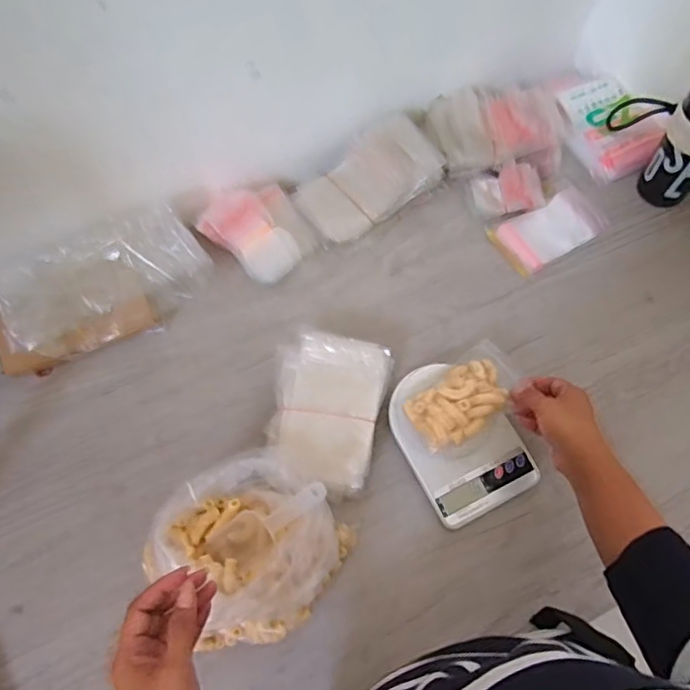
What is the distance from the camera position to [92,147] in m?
0.70

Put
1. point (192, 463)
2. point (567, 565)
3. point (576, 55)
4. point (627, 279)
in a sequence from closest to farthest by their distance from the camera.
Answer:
point (567, 565), point (192, 463), point (627, 279), point (576, 55)

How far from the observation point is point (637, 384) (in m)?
0.70

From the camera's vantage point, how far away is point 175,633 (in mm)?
413

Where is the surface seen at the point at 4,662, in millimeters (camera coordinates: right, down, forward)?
(-368, 343, 598)

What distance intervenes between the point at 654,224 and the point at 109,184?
0.74m

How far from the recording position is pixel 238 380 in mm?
712

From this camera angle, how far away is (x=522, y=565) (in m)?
0.62

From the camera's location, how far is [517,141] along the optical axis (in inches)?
30.66

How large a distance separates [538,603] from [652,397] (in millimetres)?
290

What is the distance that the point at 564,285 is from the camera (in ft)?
2.47

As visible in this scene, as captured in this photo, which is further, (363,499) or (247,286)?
(247,286)

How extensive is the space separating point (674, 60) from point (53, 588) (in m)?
1.05

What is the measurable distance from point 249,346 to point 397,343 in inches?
7.68

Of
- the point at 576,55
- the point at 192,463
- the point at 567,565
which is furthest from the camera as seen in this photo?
the point at 576,55

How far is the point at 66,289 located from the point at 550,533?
65.1cm

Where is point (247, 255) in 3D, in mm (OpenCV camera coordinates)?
(-134, -122, 761)

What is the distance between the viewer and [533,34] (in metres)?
0.86

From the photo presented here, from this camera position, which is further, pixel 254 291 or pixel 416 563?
pixel 254 291

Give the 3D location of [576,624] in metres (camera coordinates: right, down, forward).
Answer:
(0.231, 0.279, 0.554)

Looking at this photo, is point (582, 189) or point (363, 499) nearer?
point (363, 499)

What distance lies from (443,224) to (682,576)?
0.53 m

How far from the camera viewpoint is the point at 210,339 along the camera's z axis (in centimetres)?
74.0
